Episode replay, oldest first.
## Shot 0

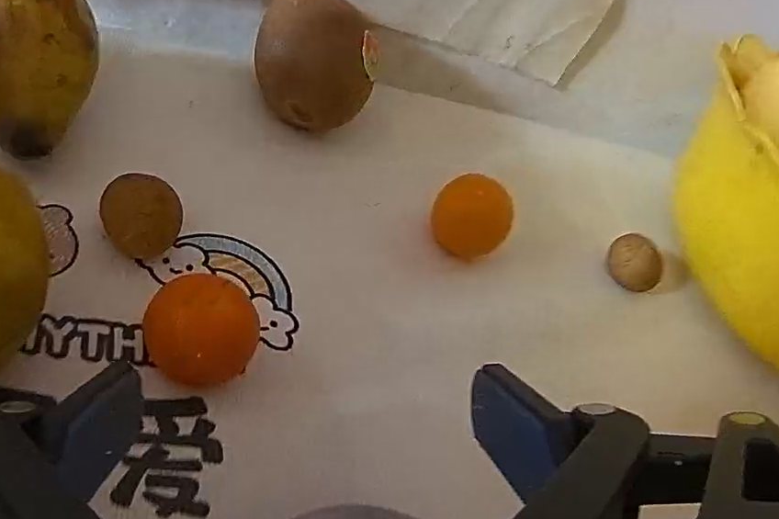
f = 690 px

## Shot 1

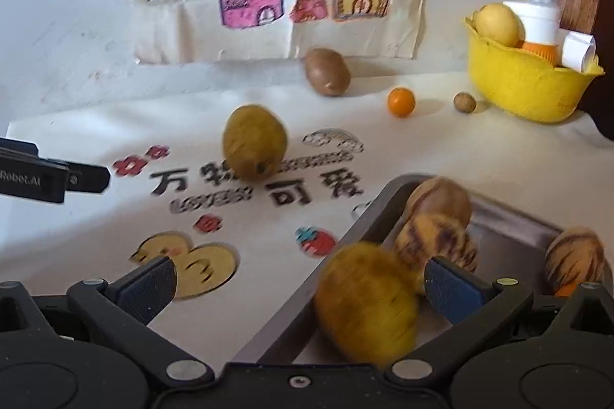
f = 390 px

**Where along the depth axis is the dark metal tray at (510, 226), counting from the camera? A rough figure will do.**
I'd say 28 centimeters.

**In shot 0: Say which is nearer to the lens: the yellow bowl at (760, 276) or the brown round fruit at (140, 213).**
The brown round fruit is nearer.

